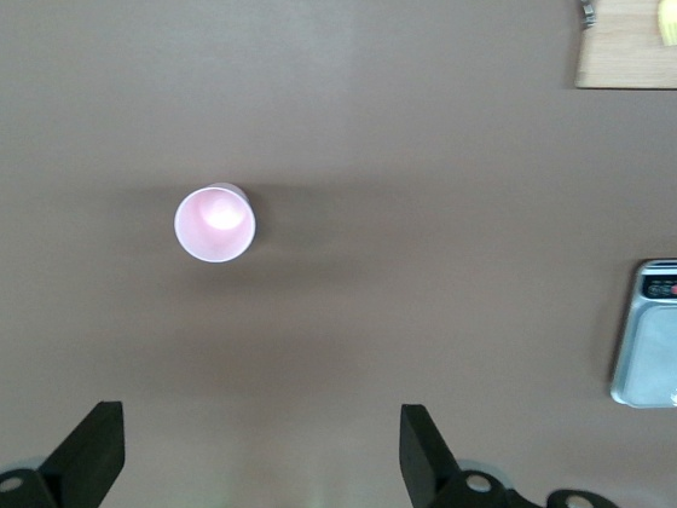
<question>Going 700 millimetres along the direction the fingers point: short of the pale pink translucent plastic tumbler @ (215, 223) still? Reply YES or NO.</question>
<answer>NO</answer>
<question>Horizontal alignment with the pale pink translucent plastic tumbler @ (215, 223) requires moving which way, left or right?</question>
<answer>left</answer>
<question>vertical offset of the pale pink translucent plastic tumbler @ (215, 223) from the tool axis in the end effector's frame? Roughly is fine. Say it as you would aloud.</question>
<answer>forty-six millimetres up</answer>
